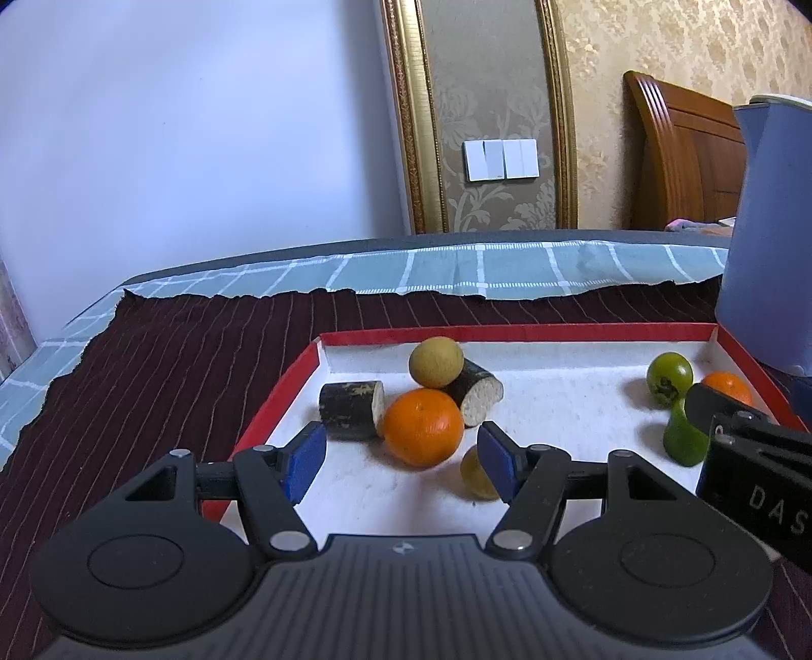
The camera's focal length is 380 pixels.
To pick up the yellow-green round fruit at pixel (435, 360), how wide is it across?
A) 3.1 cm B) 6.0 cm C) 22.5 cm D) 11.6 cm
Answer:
A
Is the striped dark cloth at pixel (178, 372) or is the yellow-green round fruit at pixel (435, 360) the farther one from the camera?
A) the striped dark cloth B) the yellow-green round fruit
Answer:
A
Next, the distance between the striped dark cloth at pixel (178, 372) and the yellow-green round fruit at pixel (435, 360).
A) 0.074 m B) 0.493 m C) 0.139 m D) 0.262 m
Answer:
D
